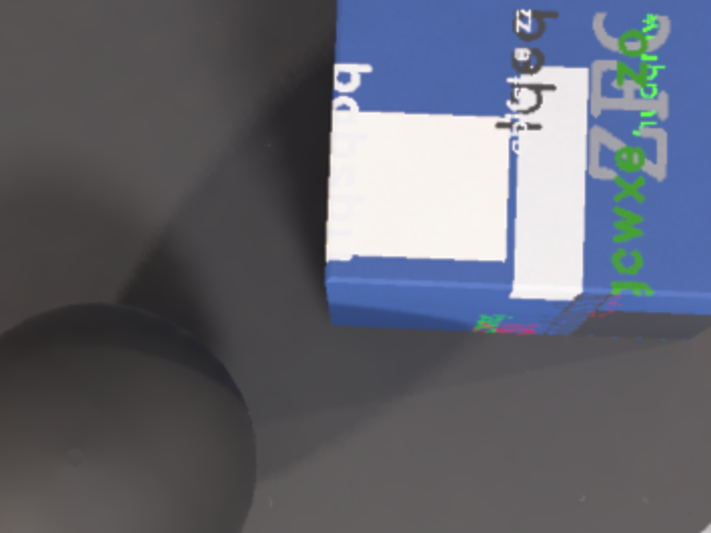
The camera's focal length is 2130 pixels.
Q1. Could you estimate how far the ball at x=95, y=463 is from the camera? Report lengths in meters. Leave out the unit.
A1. 0.350

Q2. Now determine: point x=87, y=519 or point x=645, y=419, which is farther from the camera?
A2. point x=645, y=419

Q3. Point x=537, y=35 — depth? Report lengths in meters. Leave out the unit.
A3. 0.344

